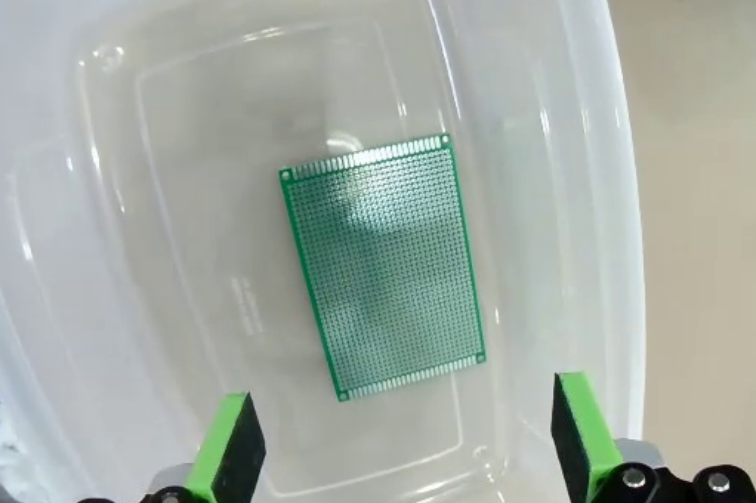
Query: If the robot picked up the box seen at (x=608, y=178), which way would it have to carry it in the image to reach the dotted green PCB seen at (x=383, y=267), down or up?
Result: down
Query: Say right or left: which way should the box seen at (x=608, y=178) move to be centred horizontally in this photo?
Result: left
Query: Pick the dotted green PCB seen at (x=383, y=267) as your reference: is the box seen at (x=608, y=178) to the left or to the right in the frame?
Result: right
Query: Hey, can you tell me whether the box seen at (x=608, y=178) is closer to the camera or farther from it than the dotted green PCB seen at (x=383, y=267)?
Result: closer
